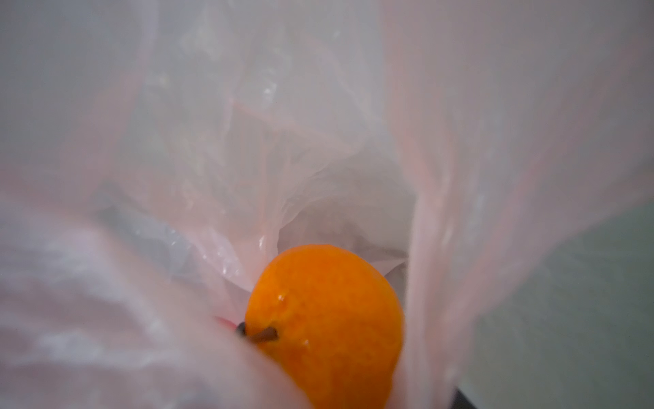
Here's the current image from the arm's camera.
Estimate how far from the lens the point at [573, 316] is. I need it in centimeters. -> 12.9 centimeters.
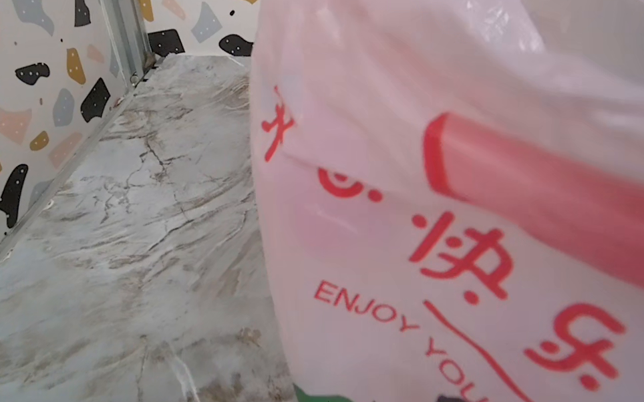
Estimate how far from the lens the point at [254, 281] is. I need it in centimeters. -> 27.2 centimeters.
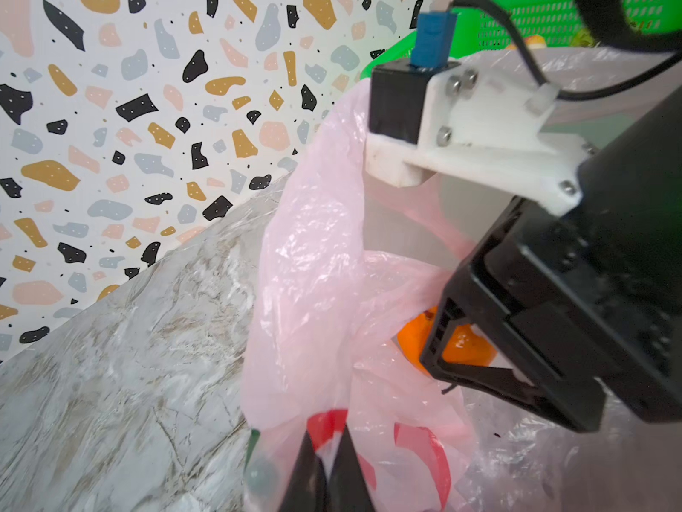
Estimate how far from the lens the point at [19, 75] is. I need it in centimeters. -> 36.8 centimeters.
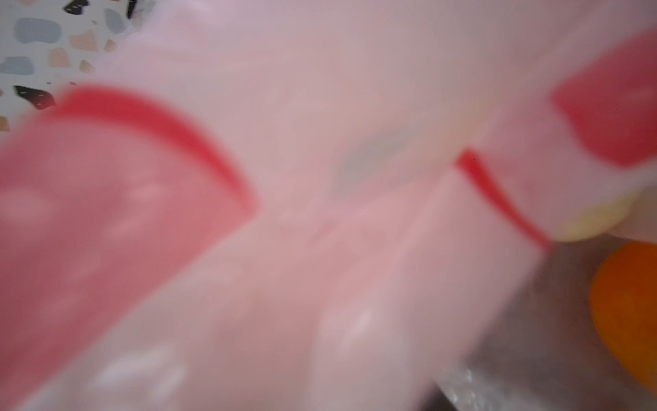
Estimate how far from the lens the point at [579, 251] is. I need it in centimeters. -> 11.5 centimeters.
